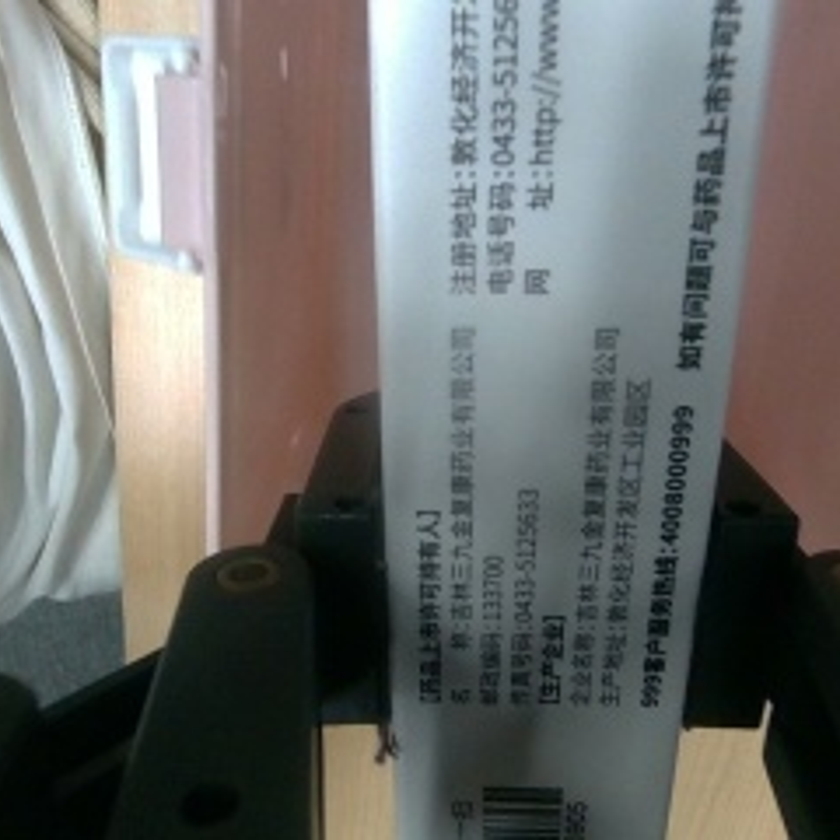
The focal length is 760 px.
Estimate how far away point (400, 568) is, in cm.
7.3
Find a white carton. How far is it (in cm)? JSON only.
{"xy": [554, 351], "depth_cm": 6.5}
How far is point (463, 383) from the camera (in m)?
0.066
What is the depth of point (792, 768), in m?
0.072
